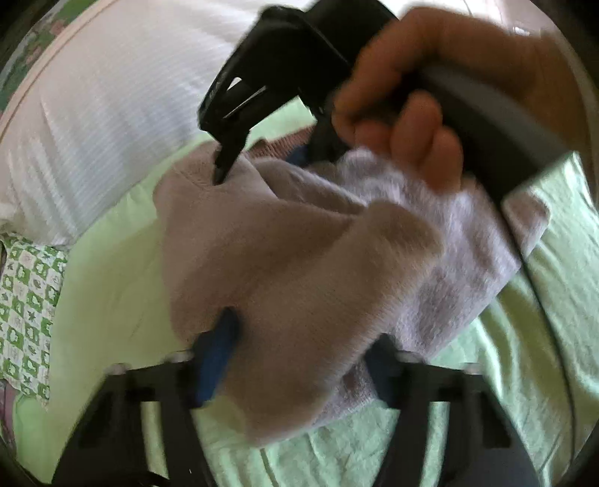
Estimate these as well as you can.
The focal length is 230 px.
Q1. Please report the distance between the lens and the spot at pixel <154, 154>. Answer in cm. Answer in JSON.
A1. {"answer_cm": 34.3}

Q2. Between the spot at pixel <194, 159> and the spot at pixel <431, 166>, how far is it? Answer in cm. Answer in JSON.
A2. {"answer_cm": 18.0}

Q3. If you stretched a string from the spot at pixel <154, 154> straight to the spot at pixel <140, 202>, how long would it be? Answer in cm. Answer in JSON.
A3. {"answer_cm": 9.4}

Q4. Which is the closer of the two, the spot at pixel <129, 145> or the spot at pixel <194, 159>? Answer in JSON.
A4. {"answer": "spot at pixel <194, 159>"}

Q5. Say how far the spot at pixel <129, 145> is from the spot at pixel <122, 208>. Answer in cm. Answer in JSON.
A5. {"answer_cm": 11.9}

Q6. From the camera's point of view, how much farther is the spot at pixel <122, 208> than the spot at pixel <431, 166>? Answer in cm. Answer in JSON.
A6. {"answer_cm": 26.2}

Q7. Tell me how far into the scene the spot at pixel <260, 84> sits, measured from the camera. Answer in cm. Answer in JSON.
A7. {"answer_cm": 12.1}

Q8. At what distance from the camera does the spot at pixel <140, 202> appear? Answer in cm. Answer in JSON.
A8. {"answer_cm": 33.8}

